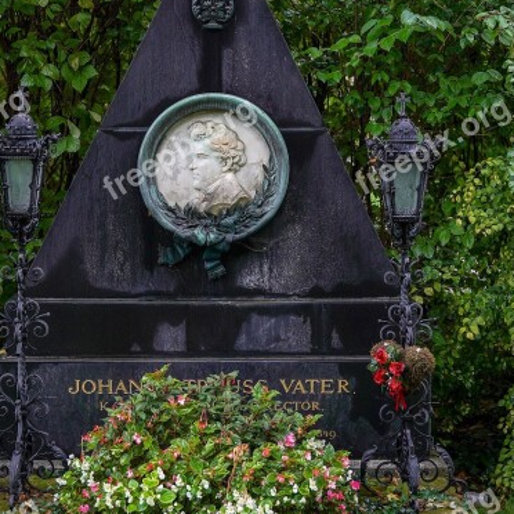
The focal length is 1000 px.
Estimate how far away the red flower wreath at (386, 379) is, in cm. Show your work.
Endpoints: (391, 341), (396, 411)
Actual size ≈ 35.9 cm
Apparent size = √((396 − 391)² + (411 − 341)²) = 70 px
Distance = focal length × actual size / apparent size = 1000 × 35.9 / 70 = 512.9 cm
